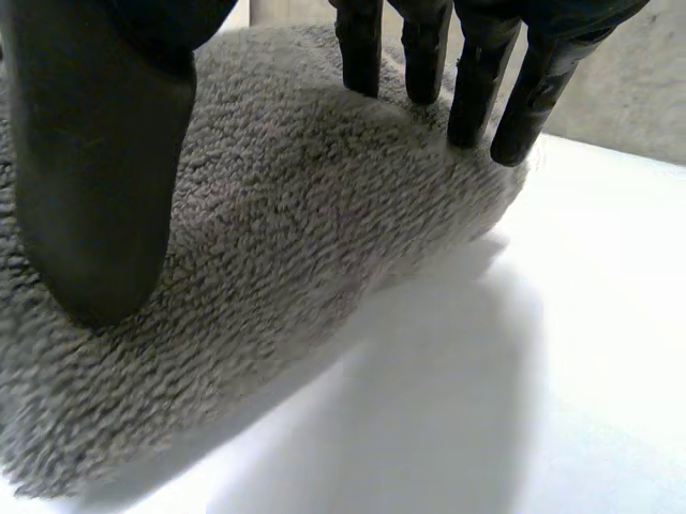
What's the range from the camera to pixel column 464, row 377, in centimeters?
That's 19.3 centimeters.
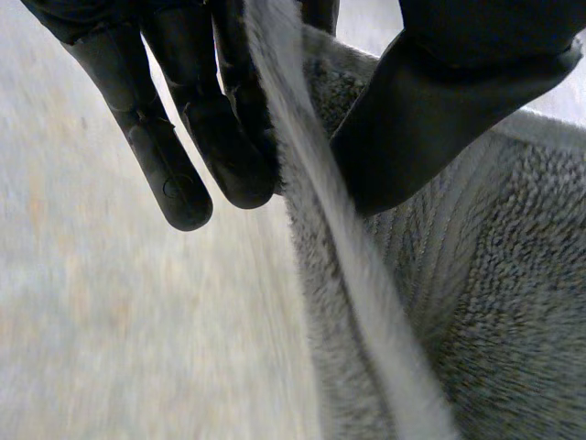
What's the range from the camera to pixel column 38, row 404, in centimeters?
That's 47.5 centimeters.
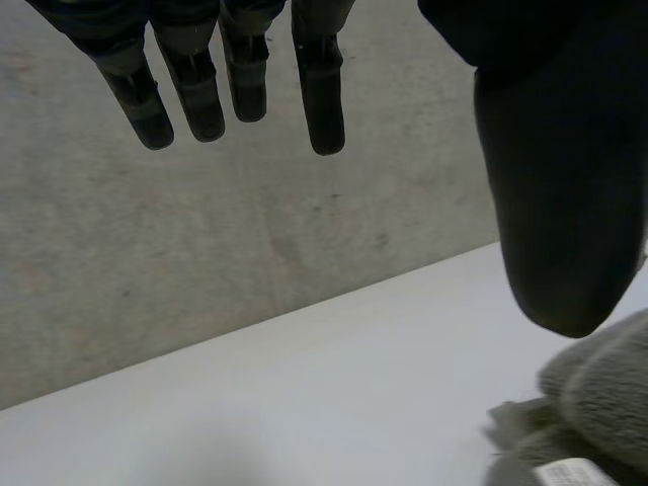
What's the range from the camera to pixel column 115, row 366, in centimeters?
That's 54.3 centimeters.
